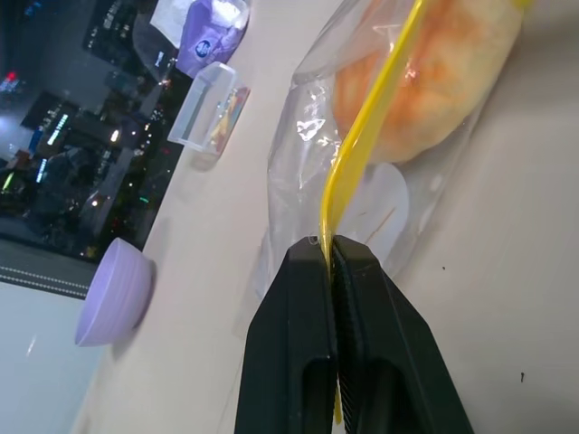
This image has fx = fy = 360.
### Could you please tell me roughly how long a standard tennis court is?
A standard tennis court is about 23.8 metres long.

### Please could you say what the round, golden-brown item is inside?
It is inside a clear plastic bag.

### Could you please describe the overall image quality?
Slightly soft and a little hazy.

### From where this photo was taken, how far away is pixel (194, 33)?
55.6cm

### Camera-to-yellow seal strip at (366, 136) range?
10.5cm

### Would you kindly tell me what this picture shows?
A black gripper holds the yellow edge of a clear plastic bag with a bread-like item inside, on a pale surface with a purple container and other small items near a dark window.

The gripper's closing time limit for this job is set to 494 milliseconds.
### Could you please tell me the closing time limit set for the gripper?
The closing time limit is 494 milliseconds.

